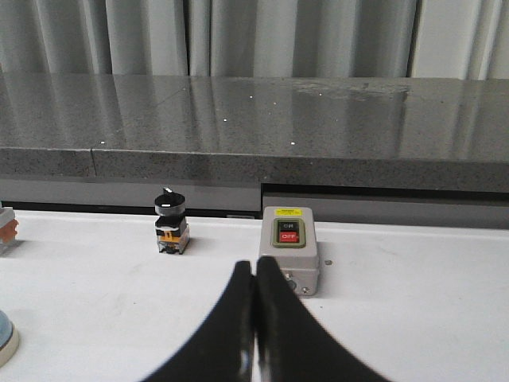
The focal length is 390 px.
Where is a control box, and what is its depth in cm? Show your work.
Location: (289, 238)
Endpoints: (259, 251), (316, 251)
Apparent span = 316 - 259 = 57 px
True span ≈ 5.5 cm
Depth = focal length * true span / apparent span = 390 * 5.5 / 57 = 37.6 cm
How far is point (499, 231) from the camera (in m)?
0.504
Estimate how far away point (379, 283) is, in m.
0.411
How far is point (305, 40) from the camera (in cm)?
105.8
